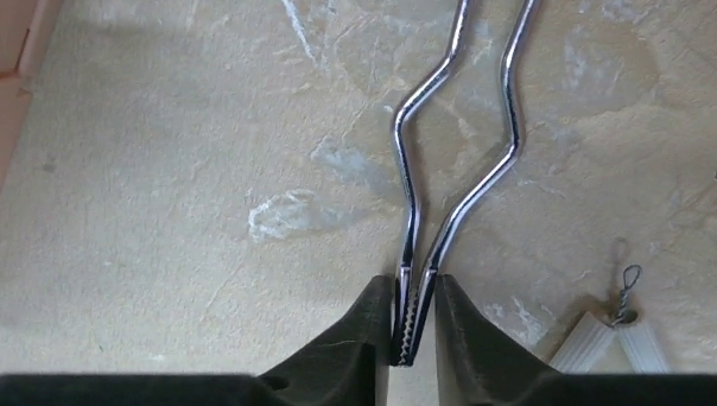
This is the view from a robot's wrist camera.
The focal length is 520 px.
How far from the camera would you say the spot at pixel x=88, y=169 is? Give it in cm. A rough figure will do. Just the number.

14

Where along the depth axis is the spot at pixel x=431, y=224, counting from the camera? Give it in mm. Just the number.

144

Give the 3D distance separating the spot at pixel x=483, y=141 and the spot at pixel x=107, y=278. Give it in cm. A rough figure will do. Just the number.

11

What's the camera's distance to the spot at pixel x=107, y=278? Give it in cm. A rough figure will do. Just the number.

15

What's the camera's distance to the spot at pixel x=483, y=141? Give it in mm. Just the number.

135

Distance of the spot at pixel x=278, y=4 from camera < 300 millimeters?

Yes

